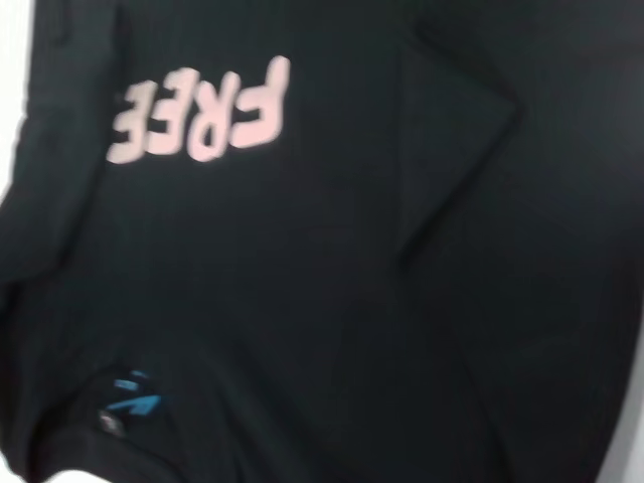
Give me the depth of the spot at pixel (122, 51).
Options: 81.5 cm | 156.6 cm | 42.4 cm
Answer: 42.4 cm
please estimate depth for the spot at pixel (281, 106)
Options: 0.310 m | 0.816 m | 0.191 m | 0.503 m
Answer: 0.310 m
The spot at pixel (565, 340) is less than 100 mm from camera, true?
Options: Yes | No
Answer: No
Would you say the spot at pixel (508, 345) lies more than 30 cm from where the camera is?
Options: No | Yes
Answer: No
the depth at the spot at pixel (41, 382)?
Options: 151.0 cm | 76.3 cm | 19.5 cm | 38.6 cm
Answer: 38.6 cm
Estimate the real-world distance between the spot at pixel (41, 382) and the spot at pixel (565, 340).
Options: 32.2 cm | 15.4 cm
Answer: 32.2 cm
